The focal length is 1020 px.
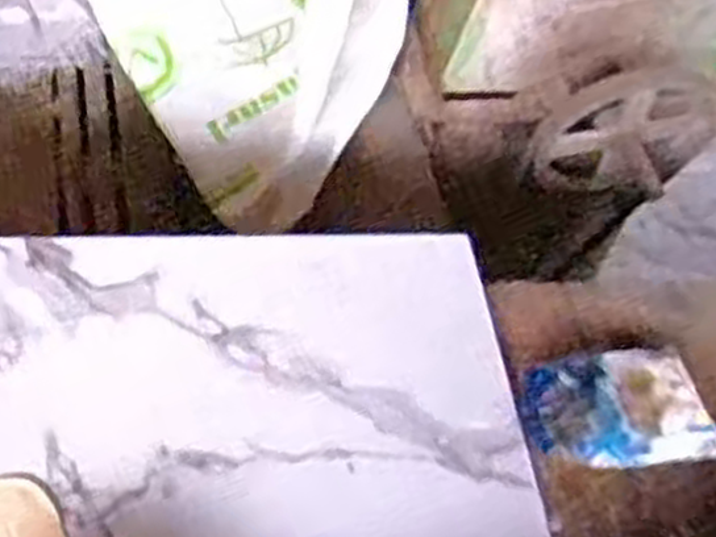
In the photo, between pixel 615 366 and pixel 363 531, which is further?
pixel 615 366

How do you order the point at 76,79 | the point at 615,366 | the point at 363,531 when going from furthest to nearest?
1. the point at 76,79
2. the point at 615,366
3. the point at 363,531

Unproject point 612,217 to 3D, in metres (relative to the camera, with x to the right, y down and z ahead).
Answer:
(0.275, -0.061, 1.216)

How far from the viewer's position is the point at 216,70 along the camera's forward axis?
4.059 ft

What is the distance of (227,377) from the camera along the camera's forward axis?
29.78 inches

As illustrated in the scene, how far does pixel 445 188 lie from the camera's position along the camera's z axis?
1.224 metres

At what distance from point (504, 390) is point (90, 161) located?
71.6 cm

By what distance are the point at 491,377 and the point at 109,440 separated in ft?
0.936

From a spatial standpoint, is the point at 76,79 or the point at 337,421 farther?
the point at 76,79

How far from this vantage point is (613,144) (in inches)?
46.87

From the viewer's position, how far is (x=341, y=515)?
733 mm

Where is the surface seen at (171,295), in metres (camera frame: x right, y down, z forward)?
(-0.143, 0.021, 0.779)

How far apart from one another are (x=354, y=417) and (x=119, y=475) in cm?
17.4

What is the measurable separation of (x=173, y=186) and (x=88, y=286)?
544 mm

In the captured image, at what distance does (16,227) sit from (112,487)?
62.9 cm

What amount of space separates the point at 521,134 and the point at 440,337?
47.0 centimetres

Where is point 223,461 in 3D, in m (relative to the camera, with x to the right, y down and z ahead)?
(-0.095, 0.133, 0.723)

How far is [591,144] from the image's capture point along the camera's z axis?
3.919 feet

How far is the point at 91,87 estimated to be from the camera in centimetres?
136.4

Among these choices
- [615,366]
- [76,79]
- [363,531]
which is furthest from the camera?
[76,79]

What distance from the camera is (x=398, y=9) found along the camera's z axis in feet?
3.716

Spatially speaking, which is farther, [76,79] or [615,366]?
[76,79]

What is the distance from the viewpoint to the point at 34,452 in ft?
2.262
